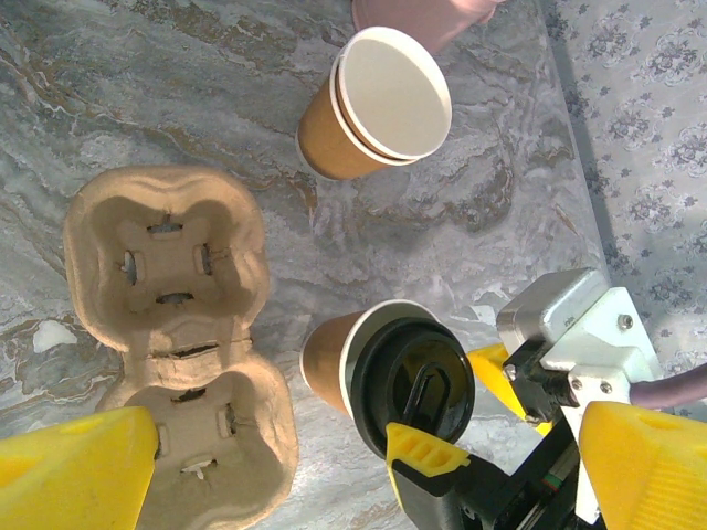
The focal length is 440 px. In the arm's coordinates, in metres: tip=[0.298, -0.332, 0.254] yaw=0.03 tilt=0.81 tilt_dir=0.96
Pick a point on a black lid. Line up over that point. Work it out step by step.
Black lid: at (413, 378)
Spot straight below the gripper: (197, 375)
Gap right in the image ~ 0.111 m
Gap up in the image ~ -0.002 m
Image right, in the arm's axes = (cos(yaw), sin(yaw)) = (cos(0.03), sin(0.03)) = (1.000, 0.030)
Image up, in the arm's axes = (-sin(yaw), cos(yaw)) = (-0.030, 1.000)
Move = gap right * image right + gap up * image up = 0.111 * (1.000, 0.030) + (-0.002) * (-0.030, 1.000) = (0.111, 0.001) m
New position = tip + move = (0.298, -0.332) + (0.111, 0.001) = (0.409, -0.331) m
Distance to move = sqrt(0.111**2 + 0.001**2) = 0.111 m
Lined up already (within 0.02 m)? 0.111 >= 0.02, so no
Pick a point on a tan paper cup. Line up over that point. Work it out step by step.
Tan paper cup: at (396, 102)
Spot straight below the gripper: (197, 375)
Gap right in the image ~ 0.105 m
Gap up in the image ~ 0.174 m
Image right, in the arm's axes = (cos(yaw), sin(yaw)) = (cos(0.03), sin(0.03)) = (1.000, 0.030)
Image up, in the arm's axes = (-sin(yaw), cos(yaw)) = (-0.030, 1.000)
Move = gap right * image right + gap up * image up = 0.105 * (1.000, 0.030) + 0.174 * (-0.030, 1.000) = (0.100, 0.177) m
New position = tip + move = (0.298, -0.332) + (0.100, 0.177) = (0.398, -0.155) m
Distance to move = sqrt(0.100**2 + 0.177**2) = 0.203 m
Lined up already (within 0.02 m)? 0.203 >= 0.02, so no
